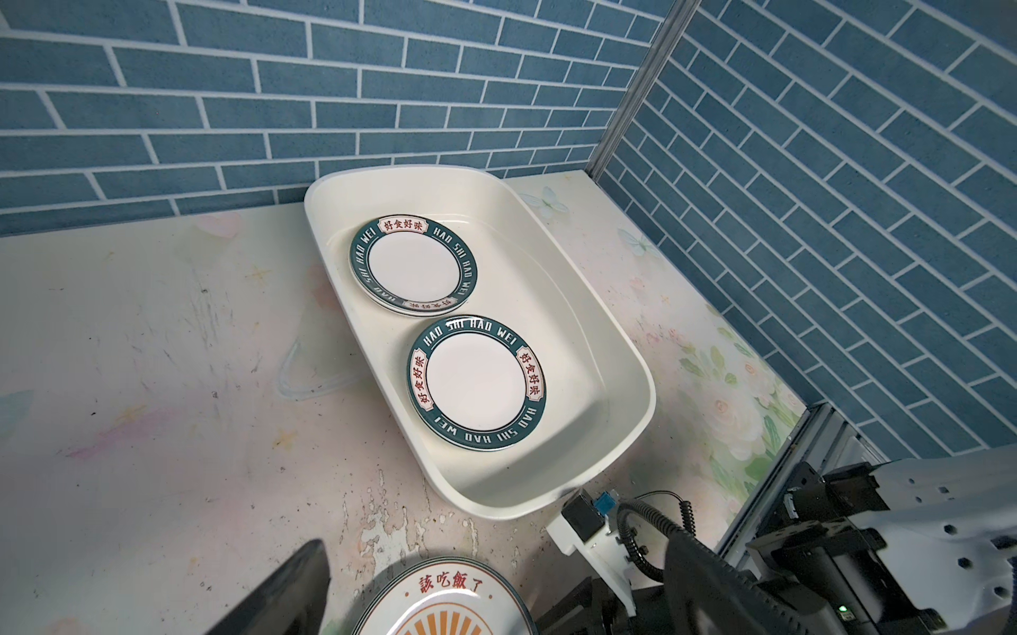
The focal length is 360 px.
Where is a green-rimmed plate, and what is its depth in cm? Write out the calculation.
Position in the image: (474, 375)
Endpoints: (408, 382), (544, 382)
Apparent size = 544 - 408 = 136 px
Real size ≈ 18.0 cm
Distance = focal length × real size / apparent size = 360 × 18.0 / 136 = 47.6 cm
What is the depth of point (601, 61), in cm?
71.2
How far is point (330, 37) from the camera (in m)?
0.437
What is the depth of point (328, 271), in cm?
38.3
